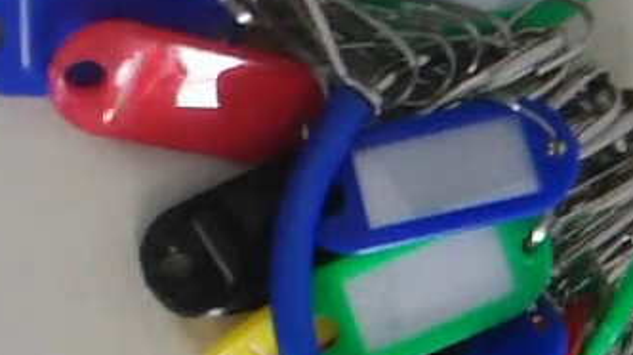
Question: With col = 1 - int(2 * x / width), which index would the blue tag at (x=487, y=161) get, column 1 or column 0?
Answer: Column 0

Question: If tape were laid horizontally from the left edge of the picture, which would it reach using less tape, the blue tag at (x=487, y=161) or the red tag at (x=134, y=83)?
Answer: The red tag

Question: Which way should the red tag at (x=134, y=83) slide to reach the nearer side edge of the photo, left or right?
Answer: Left

